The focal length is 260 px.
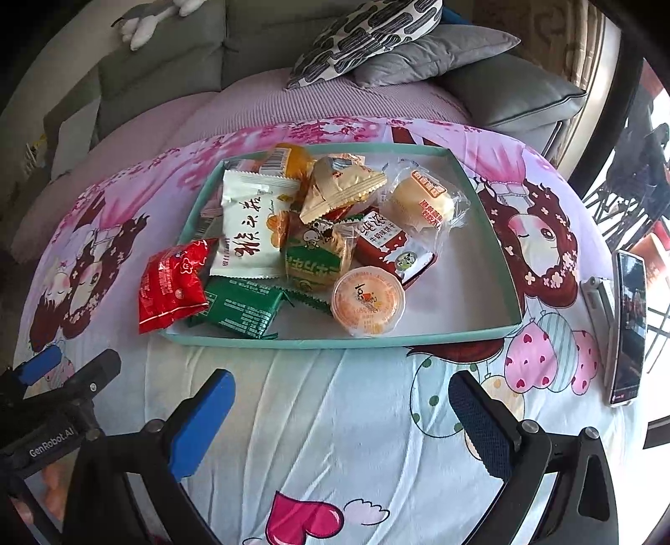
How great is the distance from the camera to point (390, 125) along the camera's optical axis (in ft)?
1.11

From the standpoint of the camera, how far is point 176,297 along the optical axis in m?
0.16

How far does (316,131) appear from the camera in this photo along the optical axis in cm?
33.5

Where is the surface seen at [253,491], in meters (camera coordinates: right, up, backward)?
(-0.061, -0.138, -0.136)

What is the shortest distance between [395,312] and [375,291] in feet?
0.06

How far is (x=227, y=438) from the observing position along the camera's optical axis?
15.6 cm

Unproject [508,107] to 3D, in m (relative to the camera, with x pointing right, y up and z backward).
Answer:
(0.335, 0.374, -0.322)

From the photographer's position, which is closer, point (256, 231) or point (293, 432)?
point (293, 432)

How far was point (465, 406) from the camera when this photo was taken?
87 millimetres

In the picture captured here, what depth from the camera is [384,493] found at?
13.5 cm

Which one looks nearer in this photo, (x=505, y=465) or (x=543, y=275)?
(x=505, y=465)

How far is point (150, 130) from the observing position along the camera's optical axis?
51.7 centimetres

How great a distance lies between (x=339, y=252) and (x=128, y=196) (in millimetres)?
418

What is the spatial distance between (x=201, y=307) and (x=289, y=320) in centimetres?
6.9

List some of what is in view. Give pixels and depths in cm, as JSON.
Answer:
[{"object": "printed cloth", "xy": [335, 419], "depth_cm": 16.3}, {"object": "teal tray", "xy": [490, 236], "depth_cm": 20.4}, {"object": "red packet", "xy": [173, 285], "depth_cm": 16.1}]

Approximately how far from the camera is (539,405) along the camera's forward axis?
0.493 feet

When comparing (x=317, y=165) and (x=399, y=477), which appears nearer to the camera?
(x=399, y=477)

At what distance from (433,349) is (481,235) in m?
0.12
